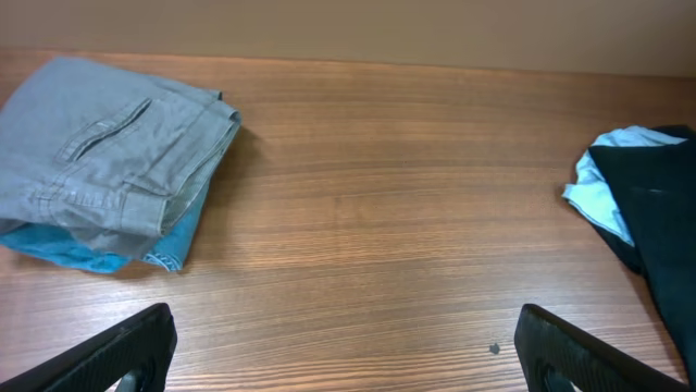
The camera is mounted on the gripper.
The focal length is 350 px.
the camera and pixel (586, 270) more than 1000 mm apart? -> No.
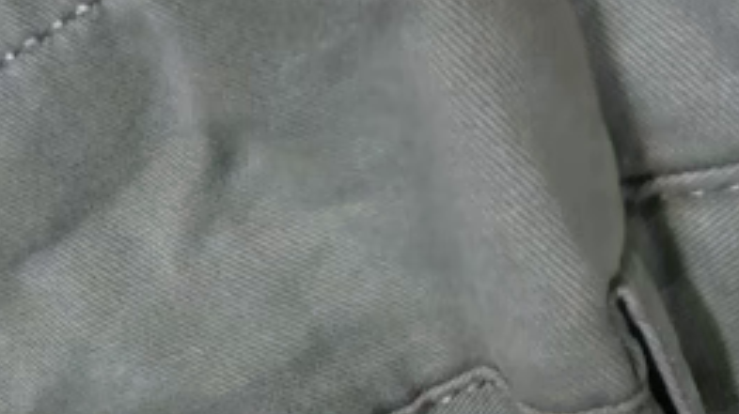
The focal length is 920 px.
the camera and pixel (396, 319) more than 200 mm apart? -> No.
